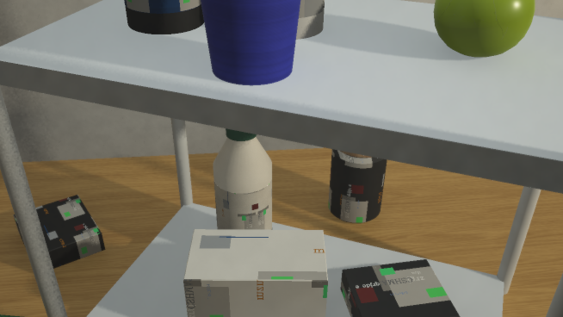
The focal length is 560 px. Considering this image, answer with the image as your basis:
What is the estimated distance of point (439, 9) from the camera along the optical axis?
0.36m

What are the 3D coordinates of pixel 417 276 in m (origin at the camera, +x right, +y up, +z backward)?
(0.132, -0.114, -0.540)

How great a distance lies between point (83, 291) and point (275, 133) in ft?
1.22

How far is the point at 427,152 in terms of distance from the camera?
0.931ft

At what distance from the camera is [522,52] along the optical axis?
1.245 ft

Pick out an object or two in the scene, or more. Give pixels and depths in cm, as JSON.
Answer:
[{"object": "box", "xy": [68, 231], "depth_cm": 62.5}, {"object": "bottle", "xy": [243, 183], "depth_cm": 53.8}, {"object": "jar", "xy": [355, 186], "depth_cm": 64.6}]

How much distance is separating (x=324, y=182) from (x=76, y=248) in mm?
324

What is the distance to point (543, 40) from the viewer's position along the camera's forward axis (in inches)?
15.68

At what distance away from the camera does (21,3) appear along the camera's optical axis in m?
0.82

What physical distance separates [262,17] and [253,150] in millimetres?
243

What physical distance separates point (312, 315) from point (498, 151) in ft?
0.90

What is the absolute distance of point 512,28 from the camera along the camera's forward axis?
1.113ft

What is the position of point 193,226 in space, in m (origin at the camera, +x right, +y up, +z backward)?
(-0.102, -0.079, -0.647)

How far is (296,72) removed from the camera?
346 mm

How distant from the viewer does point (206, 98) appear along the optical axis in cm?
31.6
